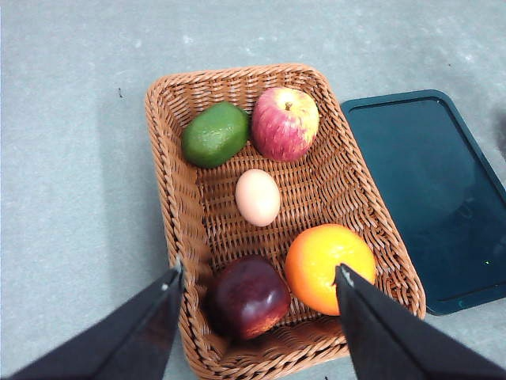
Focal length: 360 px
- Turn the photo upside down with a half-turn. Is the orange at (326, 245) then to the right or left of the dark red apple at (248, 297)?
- Left.
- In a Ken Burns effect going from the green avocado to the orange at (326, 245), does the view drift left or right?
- Right.
